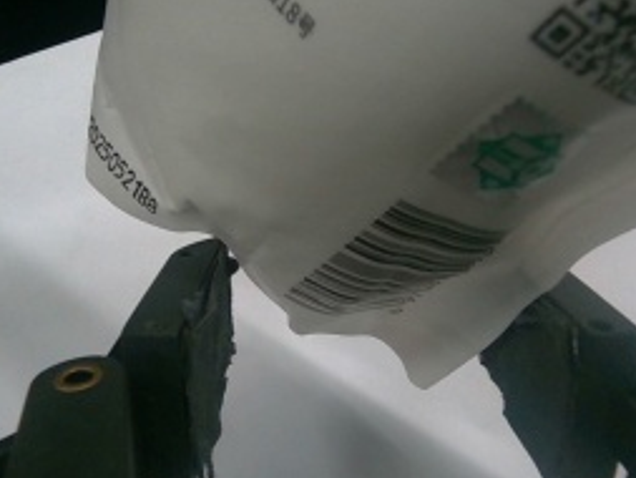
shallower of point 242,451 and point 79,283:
Point 242,451.
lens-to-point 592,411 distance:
71 mm.
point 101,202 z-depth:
222 mm.
